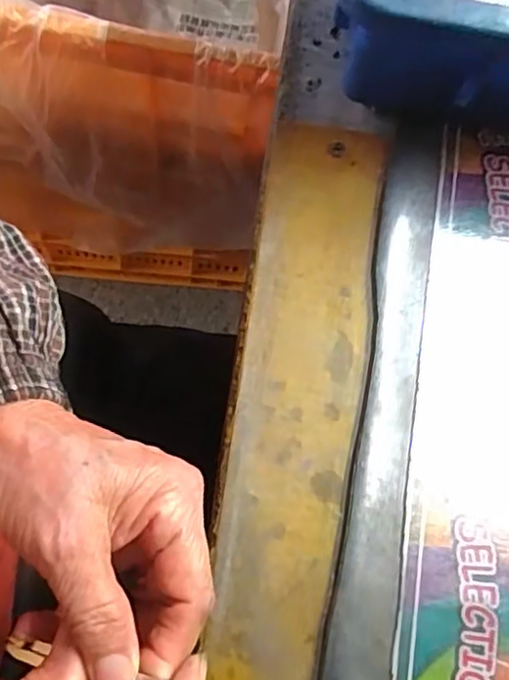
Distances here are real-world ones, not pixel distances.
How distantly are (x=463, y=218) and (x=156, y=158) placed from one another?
36.3 cm

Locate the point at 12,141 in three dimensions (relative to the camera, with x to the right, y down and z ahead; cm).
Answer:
(-24.0, -19.2, 59.3)

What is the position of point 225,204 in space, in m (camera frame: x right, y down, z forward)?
(-0.032, -0.132, 0.618)

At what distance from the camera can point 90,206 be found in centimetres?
64.3

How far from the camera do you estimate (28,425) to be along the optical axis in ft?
0.702

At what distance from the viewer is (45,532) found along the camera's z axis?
0.658ft

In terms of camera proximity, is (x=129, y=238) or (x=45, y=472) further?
(x=129, y=238)

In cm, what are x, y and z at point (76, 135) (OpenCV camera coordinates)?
(-15.8, -17.7, 53.6)

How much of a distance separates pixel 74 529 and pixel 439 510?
0.501 feet

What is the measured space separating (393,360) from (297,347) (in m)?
0.043

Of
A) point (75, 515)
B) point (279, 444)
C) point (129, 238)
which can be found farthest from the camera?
point (129, 238)

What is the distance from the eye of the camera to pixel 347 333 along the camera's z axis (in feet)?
0.943

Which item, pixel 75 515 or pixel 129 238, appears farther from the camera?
pixel 129 238

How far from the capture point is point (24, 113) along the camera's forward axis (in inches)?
20.23

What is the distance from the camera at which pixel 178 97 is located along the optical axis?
1.711 ft

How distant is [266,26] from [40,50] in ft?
0.850

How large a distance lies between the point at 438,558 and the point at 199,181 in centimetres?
44.3

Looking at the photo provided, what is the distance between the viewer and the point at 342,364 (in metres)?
0.282

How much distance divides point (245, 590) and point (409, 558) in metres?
0.069

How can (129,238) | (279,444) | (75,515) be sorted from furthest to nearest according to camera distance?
(129,238)
(279,444)
(75,515)

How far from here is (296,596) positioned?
24.9cm

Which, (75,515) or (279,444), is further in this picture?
(279,444)

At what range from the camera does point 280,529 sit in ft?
0.844
